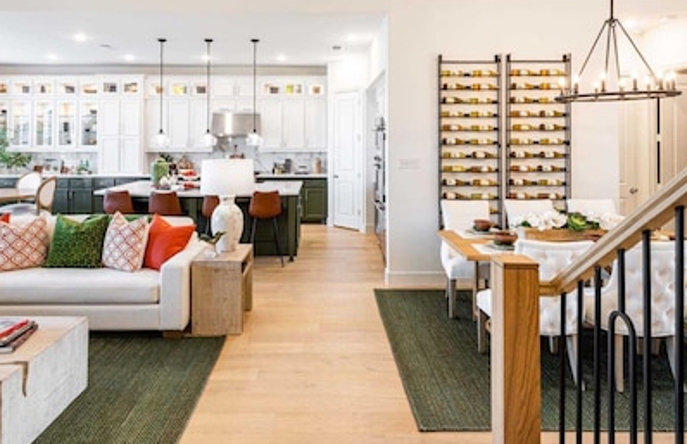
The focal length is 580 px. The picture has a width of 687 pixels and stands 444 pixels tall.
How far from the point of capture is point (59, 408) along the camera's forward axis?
2884 mm

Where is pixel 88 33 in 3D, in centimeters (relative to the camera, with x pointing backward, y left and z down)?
(-681, 310, -229)

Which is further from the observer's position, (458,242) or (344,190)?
(344,190)

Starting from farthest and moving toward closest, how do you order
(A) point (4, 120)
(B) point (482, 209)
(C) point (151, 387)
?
(A) point (4, 120)
(B) point (482, 209)
(C) point (151, 387)

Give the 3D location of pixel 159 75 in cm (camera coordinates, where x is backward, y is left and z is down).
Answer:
(-950, 309, -247)

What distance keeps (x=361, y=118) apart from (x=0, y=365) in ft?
22.9

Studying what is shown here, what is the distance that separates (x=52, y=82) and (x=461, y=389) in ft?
28.7

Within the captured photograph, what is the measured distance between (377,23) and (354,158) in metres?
3.22

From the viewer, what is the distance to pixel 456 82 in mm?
5666

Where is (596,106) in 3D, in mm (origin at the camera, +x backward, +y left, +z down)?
(-5816, -2517, -1163)

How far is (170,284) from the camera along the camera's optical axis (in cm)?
402

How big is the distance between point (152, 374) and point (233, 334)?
0.80m

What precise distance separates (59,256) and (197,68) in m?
5.94

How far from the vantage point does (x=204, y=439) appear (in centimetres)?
272

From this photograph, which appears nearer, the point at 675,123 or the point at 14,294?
the point at 14,294

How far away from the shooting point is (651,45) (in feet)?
20.8

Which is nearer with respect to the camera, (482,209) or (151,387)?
(151,387)

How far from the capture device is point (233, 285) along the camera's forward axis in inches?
162

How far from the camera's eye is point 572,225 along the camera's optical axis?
3775mm

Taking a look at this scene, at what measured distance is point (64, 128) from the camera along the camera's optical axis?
30.9ft

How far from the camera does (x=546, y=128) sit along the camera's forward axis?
578cm

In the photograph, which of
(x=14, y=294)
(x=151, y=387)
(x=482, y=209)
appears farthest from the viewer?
(x=482, y=209)

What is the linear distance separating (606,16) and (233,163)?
399cm
